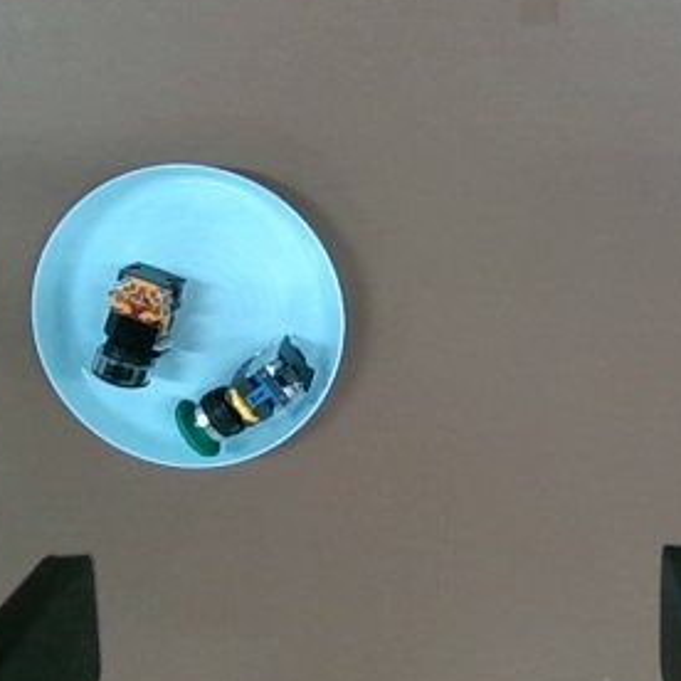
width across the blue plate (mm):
185
